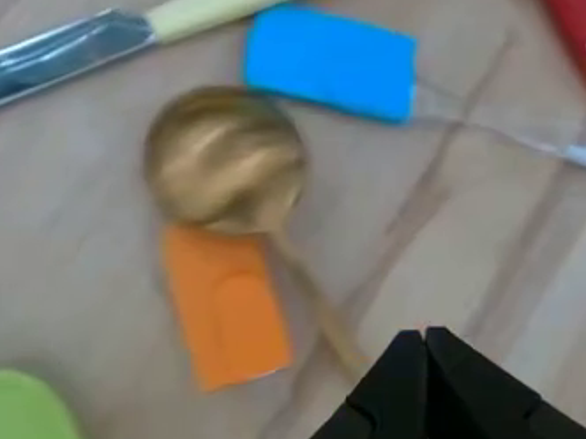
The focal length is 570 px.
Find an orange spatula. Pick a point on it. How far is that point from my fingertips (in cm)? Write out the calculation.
Where the fingertips would meet: pixel (417, 349), depth ≈ 11.0 cm
Orange spatula: pixel (228, 304), depth ≈ 18.8 cm
Forward = object depth − fingertip depth = 18.8 − 11.0 = 7.8 cm
Right of the fingertips ≈ -5.5 cm
Down from the fingertips ≈ -0.1 cm
Straight-line distance = √(forward² + right² + down²) = √(7.8² + (-5.5)² + (-0.1)²) = 9.5 cm
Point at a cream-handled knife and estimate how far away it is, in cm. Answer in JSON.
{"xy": [62, 53], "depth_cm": 17.6}
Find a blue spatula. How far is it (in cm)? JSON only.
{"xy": [329, 64], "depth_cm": 19.8}
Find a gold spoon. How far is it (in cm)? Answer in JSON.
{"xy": [223, 157], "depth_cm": 18.9}
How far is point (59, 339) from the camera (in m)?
0.18
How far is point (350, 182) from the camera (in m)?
0.21
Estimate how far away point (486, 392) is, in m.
0.08
